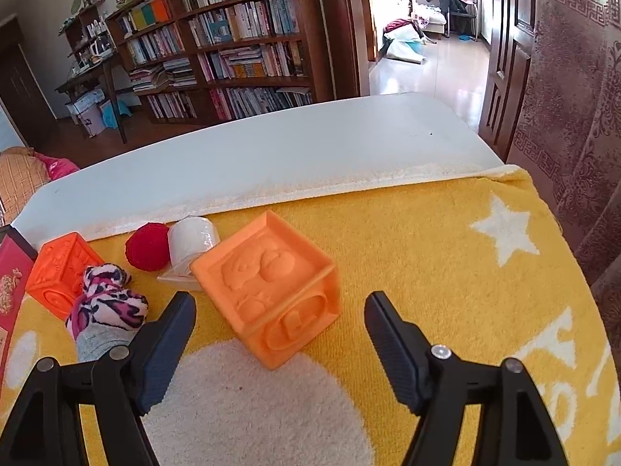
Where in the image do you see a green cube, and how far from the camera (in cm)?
Not in the image
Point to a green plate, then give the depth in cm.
Can't see any green plate
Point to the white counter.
(285, 142)
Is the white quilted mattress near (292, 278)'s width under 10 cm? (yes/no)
Not in view
